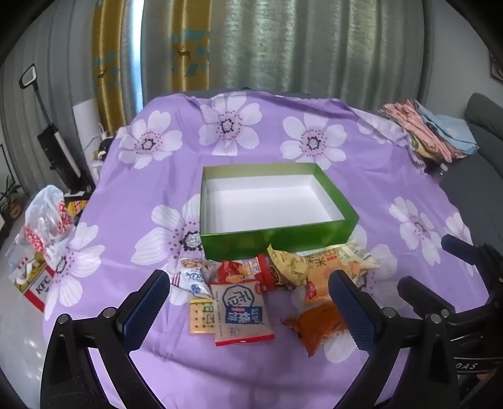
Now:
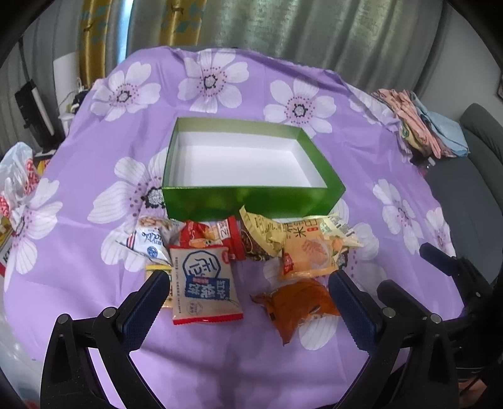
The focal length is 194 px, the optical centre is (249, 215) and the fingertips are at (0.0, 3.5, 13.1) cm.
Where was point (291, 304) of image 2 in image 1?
[314, 323]
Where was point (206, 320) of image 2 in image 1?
[243, 341]
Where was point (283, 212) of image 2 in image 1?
[306, 245]
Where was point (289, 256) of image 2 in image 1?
[312, 283]
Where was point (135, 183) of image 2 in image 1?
[173, 229]
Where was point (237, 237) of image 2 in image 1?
[267, 271]
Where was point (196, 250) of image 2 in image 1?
[233, 285]
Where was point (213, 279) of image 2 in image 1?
[249, 307]
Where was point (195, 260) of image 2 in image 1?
[232, 293]
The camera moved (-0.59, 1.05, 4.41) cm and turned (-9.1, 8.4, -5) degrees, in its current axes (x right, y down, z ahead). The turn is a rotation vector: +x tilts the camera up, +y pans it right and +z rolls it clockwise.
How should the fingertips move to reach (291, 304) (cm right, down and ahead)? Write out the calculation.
Same point in image 1: (314, 323)
Lens distortion: too large to triangulate
Depth by eye ≈ 17.7 cm
Right of the camera ≈ 4.2 cm
Down from the camera ≈ 9.0 cm
From the fingertips = (right, down, depth) - fingertips = (4.2, 9.0, 17.7) - (0.0, 3.5, 13.1) = (4.2, 5.5, 4.6) cm
Would closing now pinch that exact spot? no
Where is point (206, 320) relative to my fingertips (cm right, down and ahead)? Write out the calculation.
Same point in image 1: (243, 341)
Lens distortion: too large to triangulate
Depth by eye ≈ 17.0 cm
Right of the camera ≈ -4.3 cm
Down from the camera ≈ 10.5 cm
From the fingertips = (right, down, depth) - fingertips = (-4.3, 10.5, 17.0) - (0.0, 3.5, 13.1) = (-4.3, 7.0, 3.9) cm
Would closing now pinch that exact spot? no
